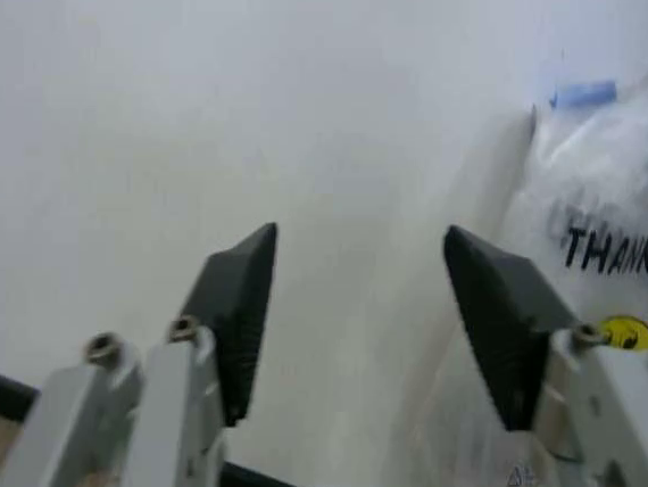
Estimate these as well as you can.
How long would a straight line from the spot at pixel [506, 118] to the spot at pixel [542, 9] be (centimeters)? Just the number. 7.9
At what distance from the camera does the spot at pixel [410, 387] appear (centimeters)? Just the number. 45.8
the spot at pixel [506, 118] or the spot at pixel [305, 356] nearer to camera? spot at pixel [506, 118]
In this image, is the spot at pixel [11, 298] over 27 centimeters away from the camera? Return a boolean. True
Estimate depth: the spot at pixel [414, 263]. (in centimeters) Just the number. 41.8
